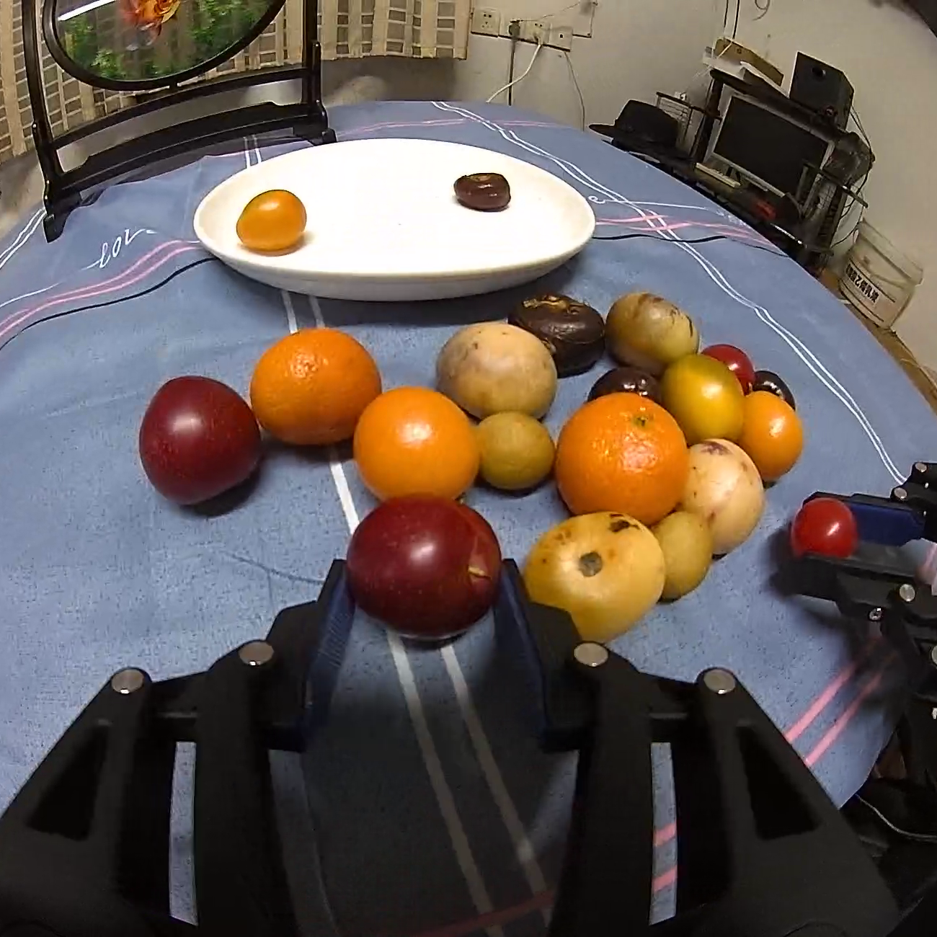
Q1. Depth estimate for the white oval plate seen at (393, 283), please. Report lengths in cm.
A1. About 17.7 cm.

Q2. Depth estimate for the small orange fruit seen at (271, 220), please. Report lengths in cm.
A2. About 21.6 cm.

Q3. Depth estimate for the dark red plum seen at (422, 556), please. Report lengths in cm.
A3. About 9.7 cm.

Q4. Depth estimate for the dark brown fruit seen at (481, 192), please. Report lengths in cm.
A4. About 27.1 cm.

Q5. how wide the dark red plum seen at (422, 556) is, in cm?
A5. It's about 3.7 cm across.

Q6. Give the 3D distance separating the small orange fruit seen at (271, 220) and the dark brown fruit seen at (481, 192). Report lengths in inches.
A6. It's about 5.9 in.

